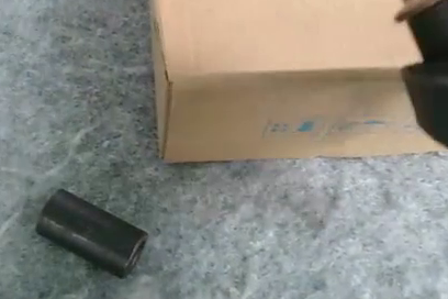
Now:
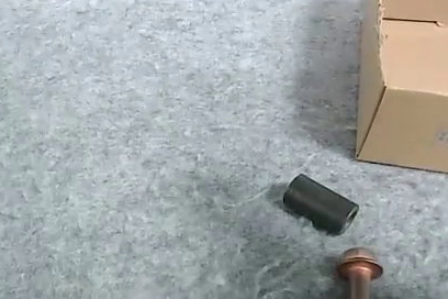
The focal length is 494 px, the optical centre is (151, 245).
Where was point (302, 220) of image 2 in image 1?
[72, 258]
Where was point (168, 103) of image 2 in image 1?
out of view
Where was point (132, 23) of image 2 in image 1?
out of view
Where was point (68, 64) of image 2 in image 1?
out of view
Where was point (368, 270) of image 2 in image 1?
out of view
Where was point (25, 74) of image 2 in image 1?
out of view
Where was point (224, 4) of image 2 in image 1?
out of view
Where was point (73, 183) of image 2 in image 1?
out of view
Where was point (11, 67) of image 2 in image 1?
out of view
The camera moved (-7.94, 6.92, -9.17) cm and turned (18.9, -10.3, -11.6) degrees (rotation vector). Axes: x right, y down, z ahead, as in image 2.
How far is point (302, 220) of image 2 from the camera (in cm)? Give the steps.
Match in image 1: (72, 258)
Lens distortion: small
With the camera's turn undone = (72, 258) rotated by (-18.9, 10.3, 11.6) degrees = (141, 418)
Parallax in y = 418 − 220 = 198 px
Pixels from centre = 418 − 245 = 173 px
Depth = (focal length × move down − pixels from centre × move ahead) ÷ parallax = (494 × 6.92 − 173 × (-9.17)) ÷ 198 = (3418.48 − (-1586.41)) ÷ 198 = 5004.89 ÷ 198 = 25.3 cm
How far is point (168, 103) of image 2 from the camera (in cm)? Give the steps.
Match in image 1: out of view, so can't triangulate
Depth ≈ 31.0 cm
